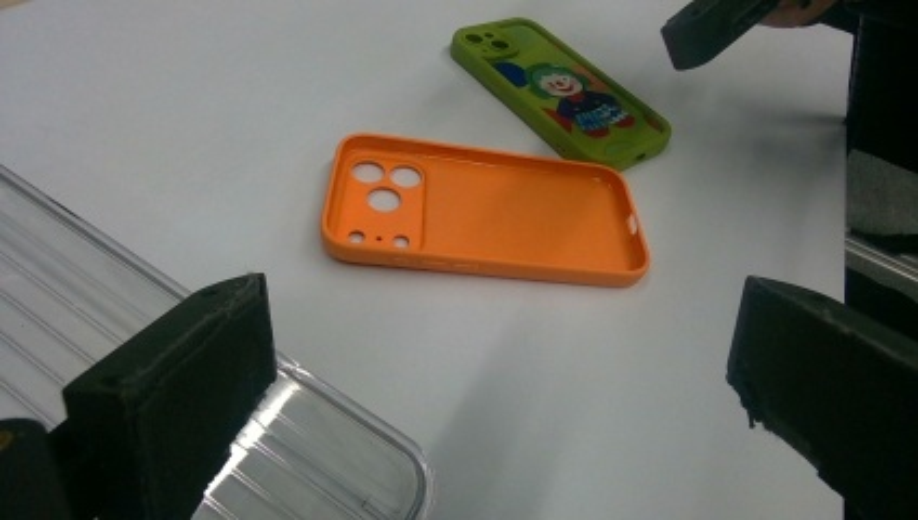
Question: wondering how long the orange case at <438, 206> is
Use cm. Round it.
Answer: 15

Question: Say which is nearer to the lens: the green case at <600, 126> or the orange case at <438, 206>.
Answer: orange case

